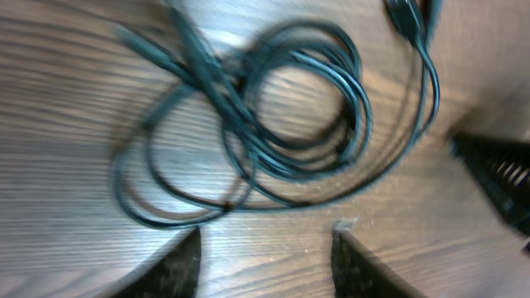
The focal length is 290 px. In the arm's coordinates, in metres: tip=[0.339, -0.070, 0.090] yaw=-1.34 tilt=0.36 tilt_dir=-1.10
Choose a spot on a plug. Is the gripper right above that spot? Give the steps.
Plug: pixel (403, 10)
Where the gripper would land: (216, 139)
Offset right in the image ≈ 0.128 m
Offset up in the image ≈ 0.080 m
Image right, in the arm's axes = (cos(yaw), sin(yaw)) = (cos(-1.34), sin(-1.34)) = (0.229, -0.973)
Image up, in the arm's axes = (-sin(yaw), cos(yaw)) = (0.973, 0.229)
Move = offset right × image right + offset up × image up = 0.128 × (0.229, -0.973) + 0.080 × (0.973, 0.229) = (0.107, -0.106) m
New position = tip + move = (0.339, -0.070) + (0.107, -0.106) = (0.446, -0.176) m
Distance to move = √(0.107² + (-0.106)²) = 0.151 m
Lined up (within 0.02 m)? 0.151 ≥ 0.02, so no
